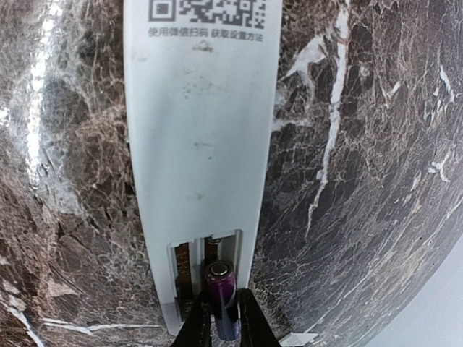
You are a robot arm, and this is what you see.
A gripper starting at the camera moves straight at a fixed speed. Which of the QR code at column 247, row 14 or the purple battery at column 221, row 281 takes more time to reach?
Answer: The purple battery.
If paint floods the photo upward from the bottom, does the purple battery at column 221, row 281 stay clear of it longer than the QR code?
Answer: No.
